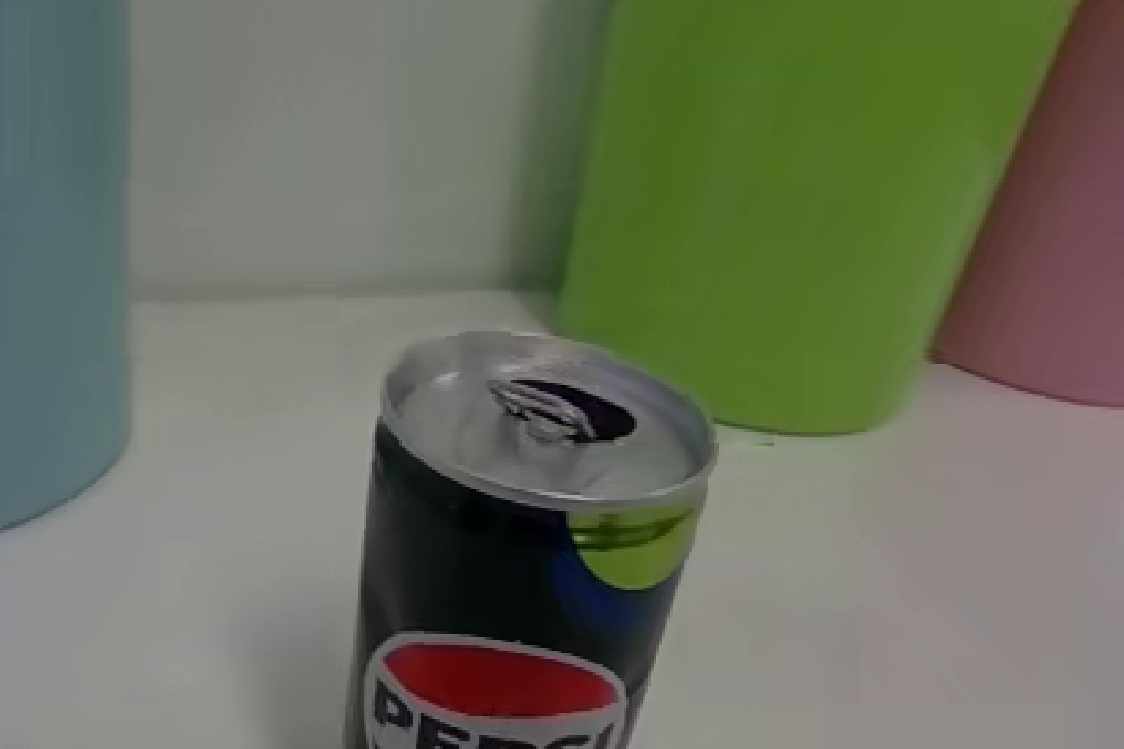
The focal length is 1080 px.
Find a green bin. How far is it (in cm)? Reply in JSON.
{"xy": [835, 39], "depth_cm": 32.6}
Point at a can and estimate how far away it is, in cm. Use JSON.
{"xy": [515, 657], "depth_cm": 15.9}
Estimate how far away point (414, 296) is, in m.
0.46
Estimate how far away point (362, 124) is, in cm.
41.6
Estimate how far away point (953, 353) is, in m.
0.48
